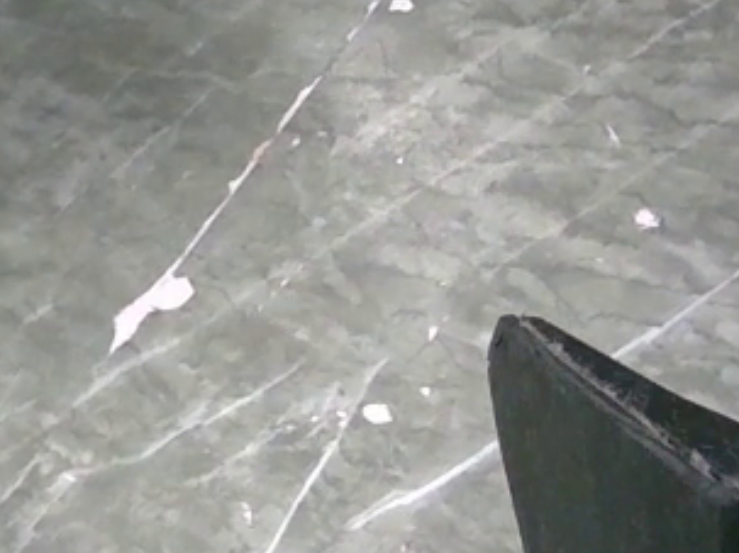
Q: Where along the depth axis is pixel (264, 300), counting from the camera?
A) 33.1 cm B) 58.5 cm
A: A
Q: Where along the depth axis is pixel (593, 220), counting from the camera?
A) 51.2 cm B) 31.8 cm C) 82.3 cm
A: B
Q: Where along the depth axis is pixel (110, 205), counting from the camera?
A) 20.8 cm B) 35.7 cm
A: B
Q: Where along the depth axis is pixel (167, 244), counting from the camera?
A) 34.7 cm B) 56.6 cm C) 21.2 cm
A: A
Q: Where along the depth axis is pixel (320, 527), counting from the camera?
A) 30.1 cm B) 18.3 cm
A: A
